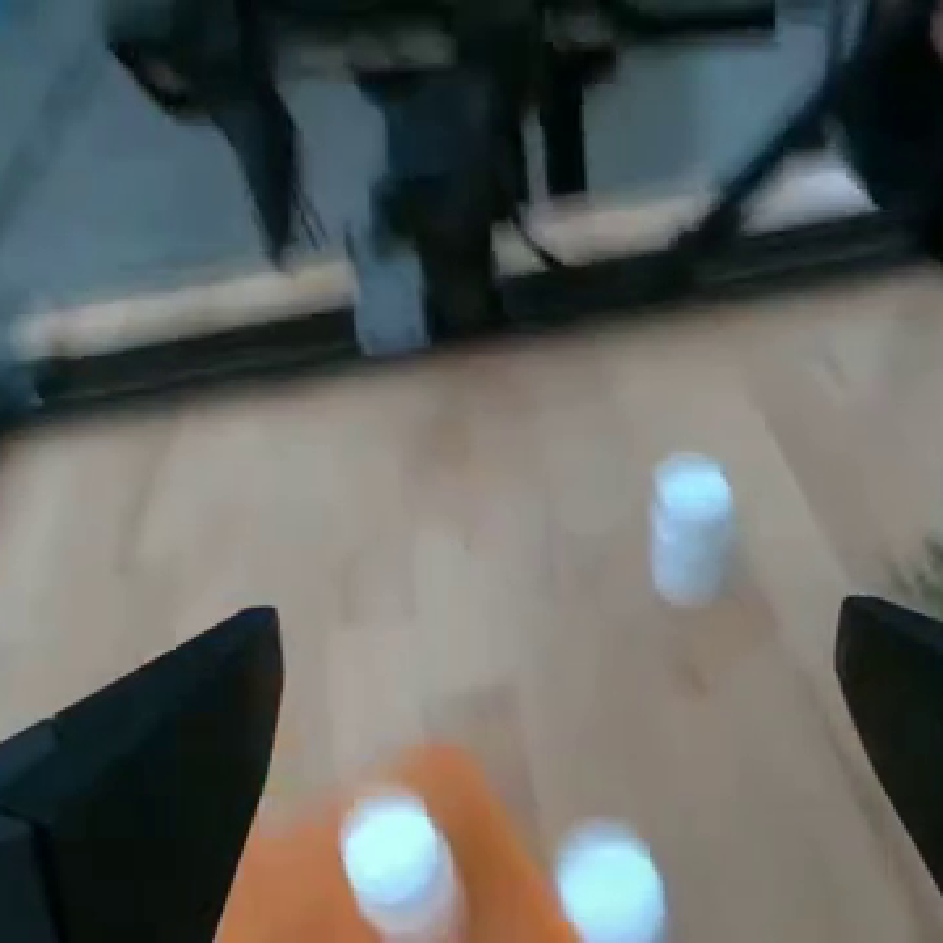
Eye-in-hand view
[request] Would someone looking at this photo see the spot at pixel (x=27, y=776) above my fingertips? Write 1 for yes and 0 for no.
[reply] 0.
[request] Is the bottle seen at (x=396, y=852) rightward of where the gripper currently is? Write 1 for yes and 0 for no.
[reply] 0
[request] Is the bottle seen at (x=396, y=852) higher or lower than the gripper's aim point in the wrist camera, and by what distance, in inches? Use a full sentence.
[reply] Viewed through the wrist-mounted camera, the bottle seen at (x=396, y=852) is displaced vertically from the gripper's boresight by 6.9in down.
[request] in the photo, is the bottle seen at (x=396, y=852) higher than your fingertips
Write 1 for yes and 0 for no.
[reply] 0.
